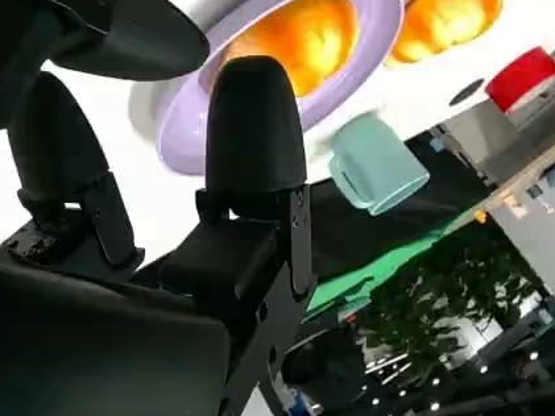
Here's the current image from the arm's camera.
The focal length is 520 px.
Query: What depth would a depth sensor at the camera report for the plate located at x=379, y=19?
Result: Approx. 36.3 centimetres
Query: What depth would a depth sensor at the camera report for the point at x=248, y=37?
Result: Approx. 29.4 centimetres
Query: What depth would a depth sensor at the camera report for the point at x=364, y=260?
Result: Approx. 105.5 centimetres
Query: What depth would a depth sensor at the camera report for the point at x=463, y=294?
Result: Approx. 406.4 centimetres
